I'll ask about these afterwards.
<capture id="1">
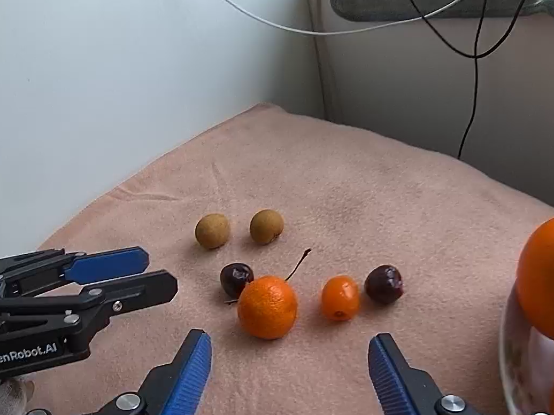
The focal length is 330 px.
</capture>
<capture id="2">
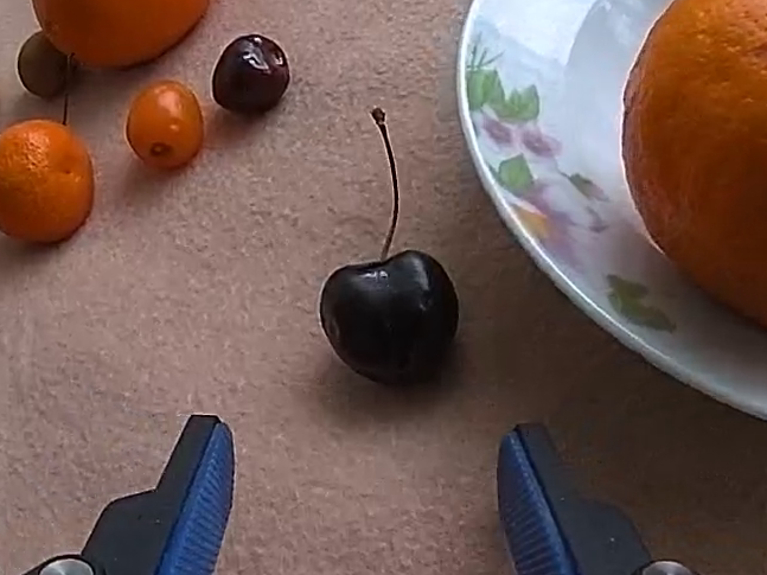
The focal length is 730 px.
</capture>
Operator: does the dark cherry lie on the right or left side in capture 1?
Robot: Right
